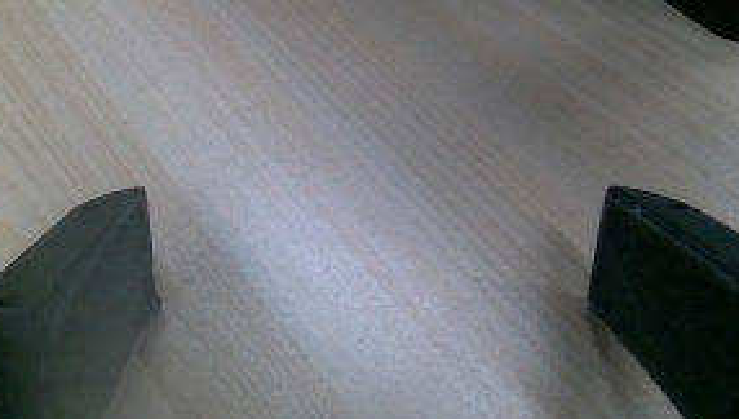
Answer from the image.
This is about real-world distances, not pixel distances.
distance from the spot at pixel (x=135, y=399) to the spot at pixel (x=559, y=50): 11.5 cm.
shallower of the spot at pixel (x=135, y=399) and the spot at pixel (x=582, y=89): The spot at pixel (x=135, y=399).
depth order the spot at pixel (x=660, y=319) vs the spot at pixel (x=559, y=50) - farther: The spot at pixel (x=559, y=50).
the spot at pixel (x=375, y=337) z distance from camera: 10.1 cm.
the spot at pixel (x=590, y=397) depth (from camera): 9.9 cm.
camera range to the spot at pixel (x=476, y=241): 11.0 cm.
